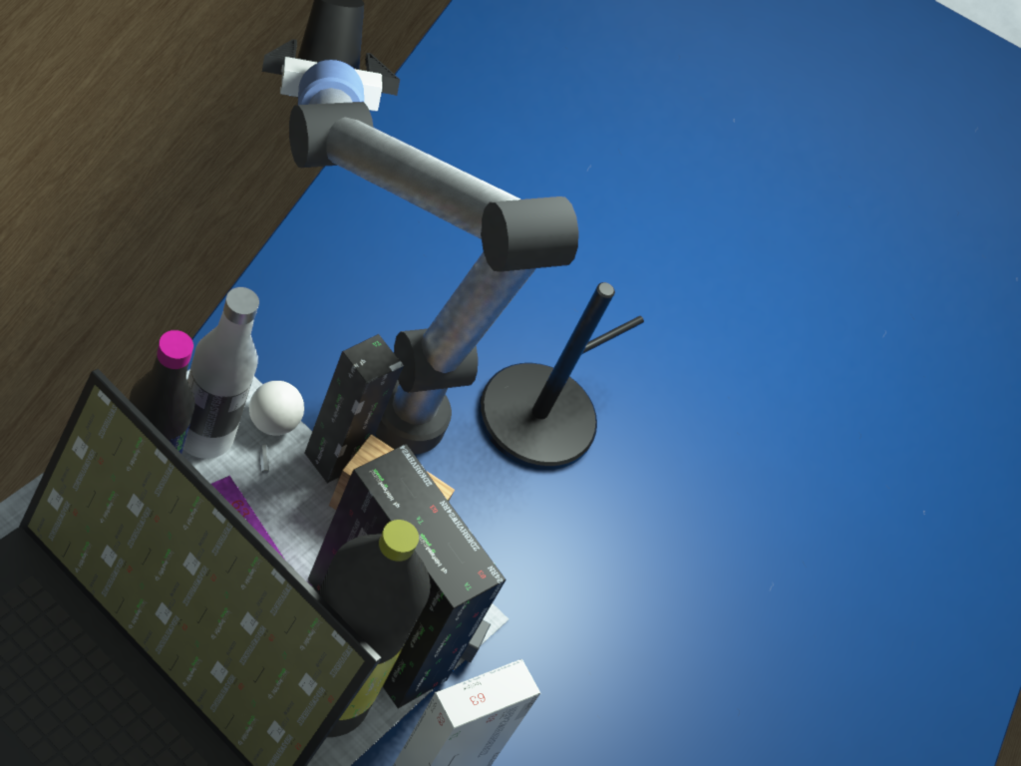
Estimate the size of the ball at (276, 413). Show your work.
Physical size ≈ 5.4 cm
Endpoints: (276, 381), (276, 435)
Size in pixels = 435 − 381 = 54 px
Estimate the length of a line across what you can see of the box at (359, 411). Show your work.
Physical size ≈ 5.9 cm
Endpoints: (325, 397), (380, 420)
Size in pixels = √((380 − 325)² + (420 − 397)²) = 60 px
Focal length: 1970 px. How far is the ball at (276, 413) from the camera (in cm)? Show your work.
Distance = focal length × physical size / size in pixels = 1970 × 5.4 / 54 = 197.0 cm
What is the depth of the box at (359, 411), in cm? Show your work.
Distance = focal length × physical size / size in pixels = 1970 × 5.9 / 60 = 193.7 cm
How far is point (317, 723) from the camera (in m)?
1.71
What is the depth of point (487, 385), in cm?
209.9
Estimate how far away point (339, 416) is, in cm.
190.9
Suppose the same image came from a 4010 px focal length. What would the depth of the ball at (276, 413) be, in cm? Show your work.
Distance = focal length × physical size / size in pixels = 4010 × 5.4 / 54 = 401.0 cm
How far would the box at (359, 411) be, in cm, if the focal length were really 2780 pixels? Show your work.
Distance = focal length × physical size / size in pixels = 2780 × 5.9 / 60 = 273.4 cm
